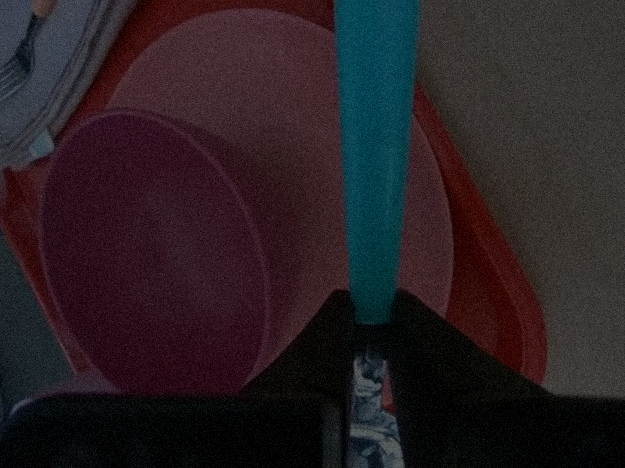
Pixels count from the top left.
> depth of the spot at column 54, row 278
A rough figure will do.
Roughly 9 inches
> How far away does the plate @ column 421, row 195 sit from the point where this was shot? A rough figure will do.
Roughly 7 inches
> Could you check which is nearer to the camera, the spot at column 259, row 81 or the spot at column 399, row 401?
The spot at column 399, row 401
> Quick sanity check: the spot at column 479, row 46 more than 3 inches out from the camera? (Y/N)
Y
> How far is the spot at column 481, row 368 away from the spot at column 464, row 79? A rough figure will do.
Roughly 6 inches
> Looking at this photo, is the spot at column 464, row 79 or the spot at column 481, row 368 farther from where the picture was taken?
The spot at column 464, row 79
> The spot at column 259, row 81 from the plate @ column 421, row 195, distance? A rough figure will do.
Roughly 4 inches
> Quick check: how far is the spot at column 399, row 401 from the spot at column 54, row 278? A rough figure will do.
Roughly 8 inches
